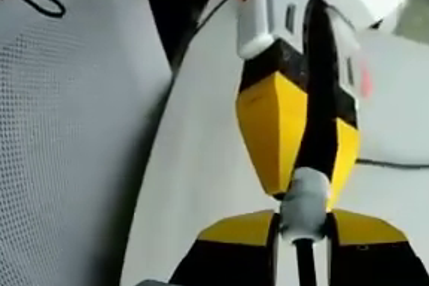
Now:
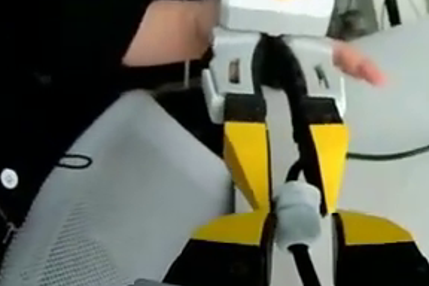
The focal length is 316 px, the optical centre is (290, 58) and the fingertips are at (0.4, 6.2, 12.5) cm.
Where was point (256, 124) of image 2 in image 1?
[300, 91]
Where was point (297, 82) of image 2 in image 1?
[333, 65]
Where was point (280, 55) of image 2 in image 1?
[323, 26]
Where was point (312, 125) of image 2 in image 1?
[338, 119]
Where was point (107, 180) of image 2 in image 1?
[55, 31]
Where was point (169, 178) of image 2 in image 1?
[112, 56]
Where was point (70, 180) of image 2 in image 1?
[18, 15]
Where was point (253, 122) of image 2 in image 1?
[297, 88]
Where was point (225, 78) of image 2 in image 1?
[281, 20]
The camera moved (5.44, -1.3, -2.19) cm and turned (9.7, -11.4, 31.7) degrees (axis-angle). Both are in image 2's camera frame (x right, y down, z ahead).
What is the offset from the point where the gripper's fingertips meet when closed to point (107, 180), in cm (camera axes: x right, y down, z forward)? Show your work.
Match in image 1: (55, 31)
Lens distortion: large, but it mostly cancels out here
Corrected for the turn = (55, 31) rotated by (-9.7, 11.4, -31.7) degrees = (165, 183)
Disparity in x = 165 − 107 = 58 px
Pixels from centre = 165 − 290 = -125 px
Depth = (focal length × move right − pixels from centre × move ahead) / disparity = (316 × 5.44 − (-125) × (-2.19)) / 58 = (1719.04 − 273.75) / 58 = 1445.29 / 58 = 24.9 cm
Right of the camera ≈ -17.4 cm
Down from the camera ≈ 11.8 cm
From the fingertips = (right, down, depth) − fingertips = (-17.4, 11.8, 24.9) − (0.4, 6.2, 12.5) = (-17.8, 5.6, 12.4) cm
Is that point where the fingertips would close? no
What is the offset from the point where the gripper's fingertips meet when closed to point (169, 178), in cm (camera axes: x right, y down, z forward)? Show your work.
Match in image 1: (112, 56)
Lens distortion: large, but it mostly cancels out here
Corrected for the turn = (112, 56) rotated by (-9.7, 11.4, -31.7) degrees = (218, 179)
Disparity in x = 218 − 169 = 49 px
Pixels from centre = 218 − 290 = -72 px
Depth = (focal length × move right − pixels from centre × move ahead) / disparity = (316 × 5.44 − (-72) × (-2.19)) / 49 = (1719.04 − 157.68) / 49 = 1561.36 / 49 = 31.9 cm
Right of the camera ≈ -13.6 cm
Down from the camera ≈ 13.4 cm
From the fingertips = (right, down, depth) − fingertips = (-13.6, 13.4, 31.9) − (0.4, 6.2, 12.5) = (-14.0, 7.2, 19.4) cm
Is that point where the fingertips would close? no
